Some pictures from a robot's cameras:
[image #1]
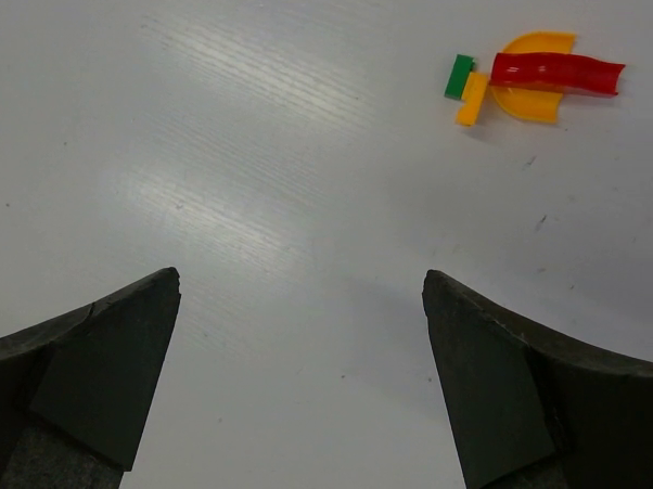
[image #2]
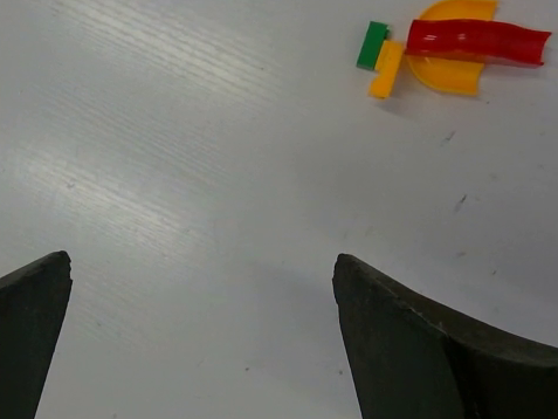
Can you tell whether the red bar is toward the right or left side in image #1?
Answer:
Right.
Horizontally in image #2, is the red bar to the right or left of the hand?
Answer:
Right.
